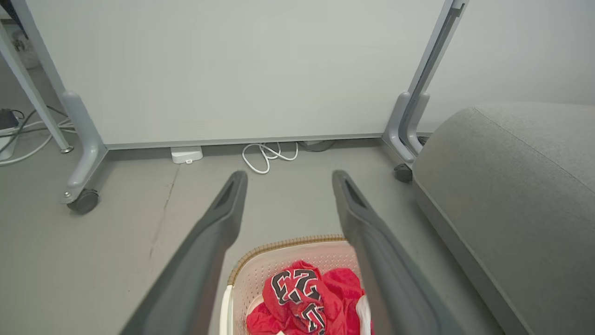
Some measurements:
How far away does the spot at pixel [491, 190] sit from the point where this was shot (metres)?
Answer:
About 0.407 metres.
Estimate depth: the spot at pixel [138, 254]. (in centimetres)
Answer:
About 49.9 centimetres.
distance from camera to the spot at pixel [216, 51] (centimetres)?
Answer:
About 55.5 centimetres.
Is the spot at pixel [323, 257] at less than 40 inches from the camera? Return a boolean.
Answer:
True
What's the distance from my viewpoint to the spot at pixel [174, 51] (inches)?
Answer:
About 21.1 inches.
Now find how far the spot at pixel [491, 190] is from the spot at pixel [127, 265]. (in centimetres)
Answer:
About 75.2 centimetres.
